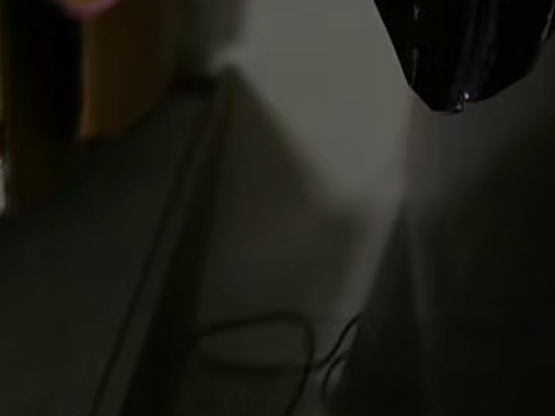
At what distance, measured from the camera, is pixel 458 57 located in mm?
83

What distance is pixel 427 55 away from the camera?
0.275 ft

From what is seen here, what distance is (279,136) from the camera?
818mm

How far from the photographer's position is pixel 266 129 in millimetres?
816

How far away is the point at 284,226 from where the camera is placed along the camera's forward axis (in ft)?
2.762

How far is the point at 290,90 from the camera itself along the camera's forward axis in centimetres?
80.5

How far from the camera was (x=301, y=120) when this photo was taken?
81.3 centimetres

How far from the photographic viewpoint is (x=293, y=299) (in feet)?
2.845

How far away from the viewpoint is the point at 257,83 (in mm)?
804
